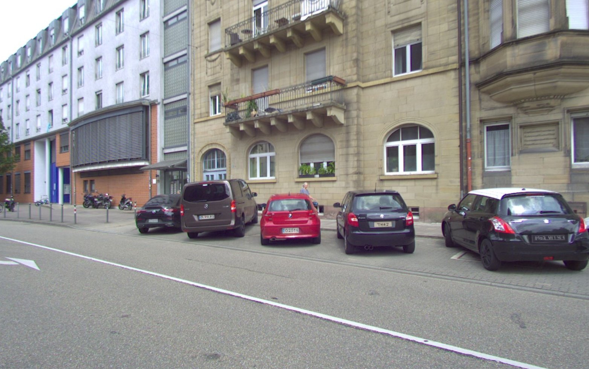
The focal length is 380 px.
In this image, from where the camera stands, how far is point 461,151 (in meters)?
13.3

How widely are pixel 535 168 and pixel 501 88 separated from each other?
261 centimetres

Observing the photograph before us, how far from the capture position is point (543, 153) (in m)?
11.9

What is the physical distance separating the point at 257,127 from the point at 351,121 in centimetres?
448

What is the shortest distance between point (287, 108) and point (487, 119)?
25.4ft

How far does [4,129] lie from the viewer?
39.6 m

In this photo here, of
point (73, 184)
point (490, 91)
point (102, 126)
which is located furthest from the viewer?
point (73, 184)

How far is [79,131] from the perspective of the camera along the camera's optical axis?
30.7 metres

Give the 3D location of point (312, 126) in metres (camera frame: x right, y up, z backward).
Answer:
(0.79, 2.47, -16.56)

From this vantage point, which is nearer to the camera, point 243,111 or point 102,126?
point 243,111

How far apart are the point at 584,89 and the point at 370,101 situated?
21.8 ft

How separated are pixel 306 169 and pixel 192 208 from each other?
21.6 feet

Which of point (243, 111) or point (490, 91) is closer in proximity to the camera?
point (490, 91)

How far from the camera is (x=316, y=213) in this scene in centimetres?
1040

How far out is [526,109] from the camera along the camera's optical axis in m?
12.2

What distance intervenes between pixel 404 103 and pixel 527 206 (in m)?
7.25

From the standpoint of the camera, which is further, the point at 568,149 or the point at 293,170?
the point at 293,170

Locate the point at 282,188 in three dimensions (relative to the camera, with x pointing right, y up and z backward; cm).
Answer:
(-57, -16, -1755)

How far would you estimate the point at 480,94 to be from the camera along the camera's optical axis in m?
12.9

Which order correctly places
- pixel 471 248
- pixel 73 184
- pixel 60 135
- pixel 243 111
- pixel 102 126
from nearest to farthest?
pixel 471 248 < pixel 243 111 < pixel 102 126 < pixel 73 184 < pixel 60 135

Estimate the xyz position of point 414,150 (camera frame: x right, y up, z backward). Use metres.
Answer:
(4.68, 1.31, -15.08)

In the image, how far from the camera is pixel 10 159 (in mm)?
39398

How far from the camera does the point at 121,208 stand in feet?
86.2
